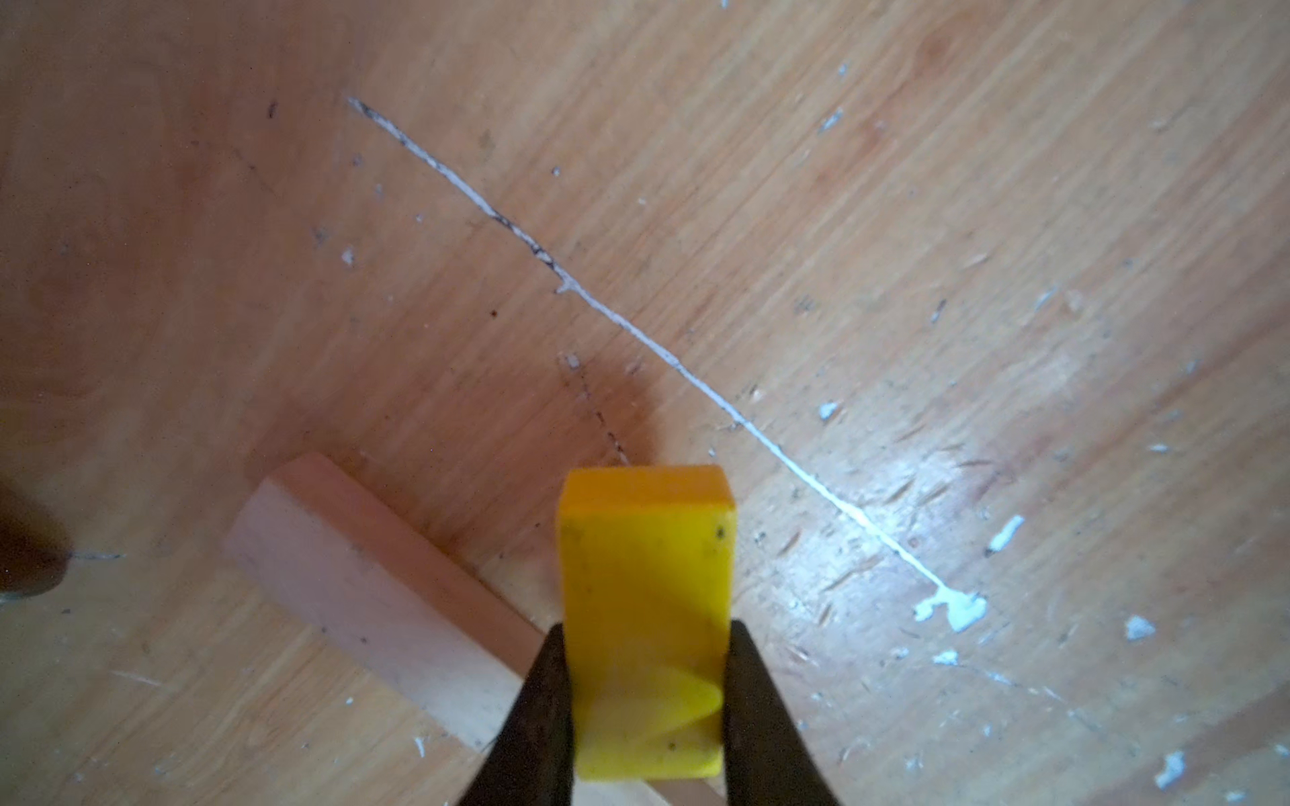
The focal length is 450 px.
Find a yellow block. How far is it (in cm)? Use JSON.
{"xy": [647, 522], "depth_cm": 7.2}
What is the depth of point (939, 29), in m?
0.085
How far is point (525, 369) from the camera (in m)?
0.102
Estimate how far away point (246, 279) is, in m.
0.100
